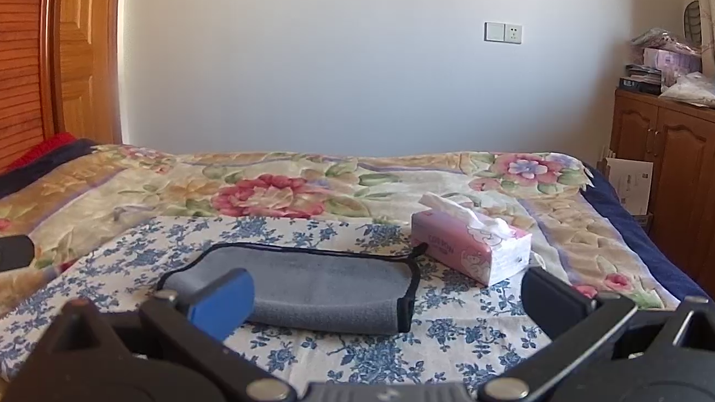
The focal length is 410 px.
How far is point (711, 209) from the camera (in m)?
1.009
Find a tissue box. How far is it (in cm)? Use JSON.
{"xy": [480, 255], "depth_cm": 49.8}
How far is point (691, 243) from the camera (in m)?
1.114
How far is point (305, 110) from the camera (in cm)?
183.5
